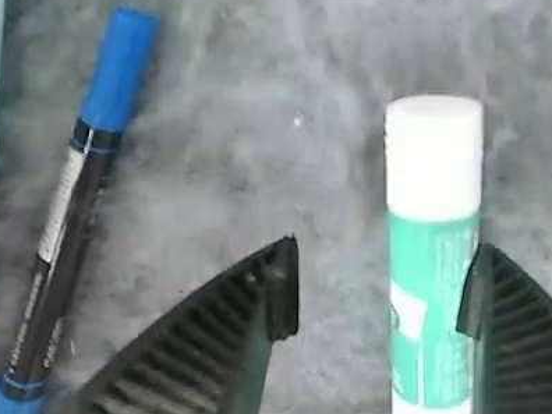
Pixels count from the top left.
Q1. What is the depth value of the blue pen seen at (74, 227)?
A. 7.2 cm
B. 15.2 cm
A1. B.

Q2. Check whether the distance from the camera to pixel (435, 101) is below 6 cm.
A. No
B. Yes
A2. A.

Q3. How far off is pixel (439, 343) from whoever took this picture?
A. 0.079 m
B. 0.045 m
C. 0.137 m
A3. C.

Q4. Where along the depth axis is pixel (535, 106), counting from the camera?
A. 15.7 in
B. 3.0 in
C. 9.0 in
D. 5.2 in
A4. D.

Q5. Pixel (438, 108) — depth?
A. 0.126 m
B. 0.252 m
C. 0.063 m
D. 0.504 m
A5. A.

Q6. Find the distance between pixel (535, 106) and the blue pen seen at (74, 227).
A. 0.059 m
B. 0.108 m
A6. B.

